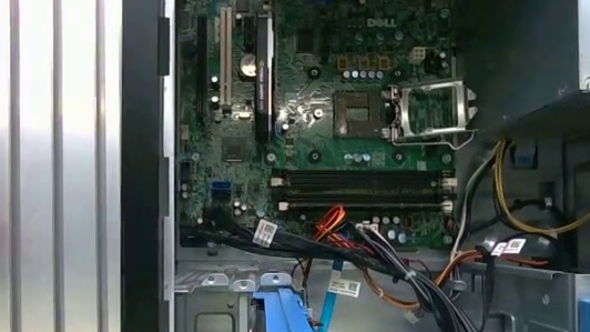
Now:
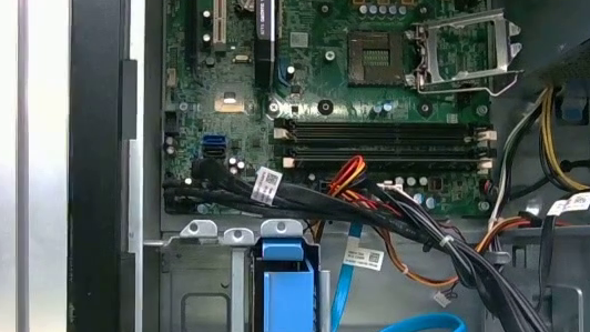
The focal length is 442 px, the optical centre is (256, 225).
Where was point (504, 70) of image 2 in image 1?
[462, 129]
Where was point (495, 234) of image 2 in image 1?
[454, 265]
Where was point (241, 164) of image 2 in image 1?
[244, 207]
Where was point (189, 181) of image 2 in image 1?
[200, 221]
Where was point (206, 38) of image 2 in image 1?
[214, 99]
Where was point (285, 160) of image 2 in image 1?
[280, 204]
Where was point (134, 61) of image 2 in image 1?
[167, 159]
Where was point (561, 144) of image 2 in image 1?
[514, 186]
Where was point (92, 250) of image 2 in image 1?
[139, 300]
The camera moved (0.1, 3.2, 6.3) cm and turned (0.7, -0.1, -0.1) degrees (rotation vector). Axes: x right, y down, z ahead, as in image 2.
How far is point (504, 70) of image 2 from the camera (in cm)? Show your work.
Match in image 1: (462, 129)
Lens distortion: small
Corrected for the turn = (462, 129) rotated by (-0.7, 0.1, 0.1) degrees = (463, 135)
Parallax in y = 135 - 70 = 65 px
Pixels from centre = 135 - 225 = -90 px
Depth = (focal length × move down - pixels from centre × move ahead) / parallax = (442 × 3.2 - (-90) × 6.3) / 65 = (1414.4 - (-567)) / 65 = 1981.4 / 65 = 30.5 cm
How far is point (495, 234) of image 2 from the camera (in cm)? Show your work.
Match in image 1: (454, 265)
Lens distortion: small
Corrected for the turn = (454, 265) rotated by (-0.7, 0.1, 0.1) degrees = (455, 271)
Parallax in x = 455 - 495 = -40 px
Pixels from centre = 455 - 256 = 199 px
Depth = (focal length × move right - pixels from centre × move ahead) / parallax = (442 × 0.1 - 199 × 6.3) / (-40) = (44.2 - 1253.7) / (-40) = -1209.5 / (-40) = 30.2 cm
